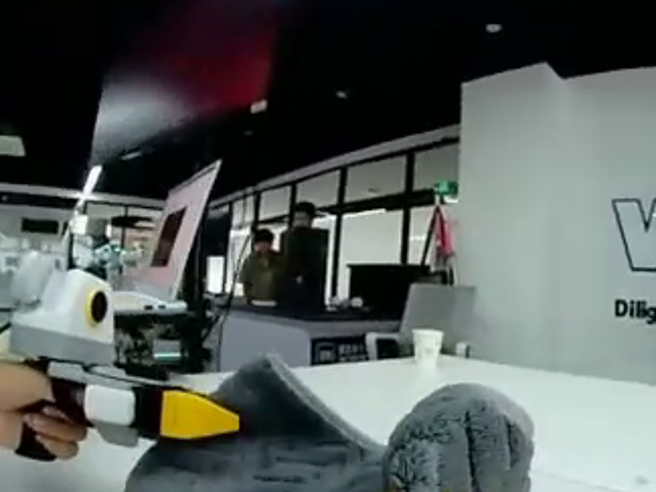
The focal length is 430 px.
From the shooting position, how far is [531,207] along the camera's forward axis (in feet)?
8.415

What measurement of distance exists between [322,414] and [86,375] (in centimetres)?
15.1

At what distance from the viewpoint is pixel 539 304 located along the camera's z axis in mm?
2429

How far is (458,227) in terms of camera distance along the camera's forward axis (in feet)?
9.580

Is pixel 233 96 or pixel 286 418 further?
pixel 233 96

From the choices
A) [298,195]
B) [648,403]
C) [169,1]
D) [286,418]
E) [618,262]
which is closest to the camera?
[286,418]

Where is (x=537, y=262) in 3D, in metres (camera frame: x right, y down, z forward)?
(1.321, 0.080, 2.486)

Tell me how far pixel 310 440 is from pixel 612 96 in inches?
120.71

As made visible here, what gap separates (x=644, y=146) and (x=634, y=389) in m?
2.207

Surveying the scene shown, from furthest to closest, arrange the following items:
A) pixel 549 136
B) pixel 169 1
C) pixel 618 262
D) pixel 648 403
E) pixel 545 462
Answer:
pixel 549 136, pixel 618 262, pixel 169 1, pixel 648 403, pixel 545 462

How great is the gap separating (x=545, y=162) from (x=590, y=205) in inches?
16.04

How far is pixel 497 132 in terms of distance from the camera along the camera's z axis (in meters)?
2.816

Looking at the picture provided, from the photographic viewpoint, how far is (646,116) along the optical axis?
6.996ft

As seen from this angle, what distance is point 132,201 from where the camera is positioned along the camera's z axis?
19.968ft

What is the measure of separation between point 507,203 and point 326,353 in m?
1.538

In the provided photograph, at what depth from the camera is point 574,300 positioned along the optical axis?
2.370m

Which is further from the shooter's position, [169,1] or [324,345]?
[324,345]

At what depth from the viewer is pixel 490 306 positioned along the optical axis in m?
2.655

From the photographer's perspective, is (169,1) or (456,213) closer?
(169,1)

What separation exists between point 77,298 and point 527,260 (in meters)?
2.696

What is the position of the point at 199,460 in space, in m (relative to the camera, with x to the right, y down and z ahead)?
(-0.084, 0.126, 0.230)

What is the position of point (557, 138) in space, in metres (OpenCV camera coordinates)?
(1.493, -0.770, 2.514)

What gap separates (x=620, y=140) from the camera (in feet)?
7.430
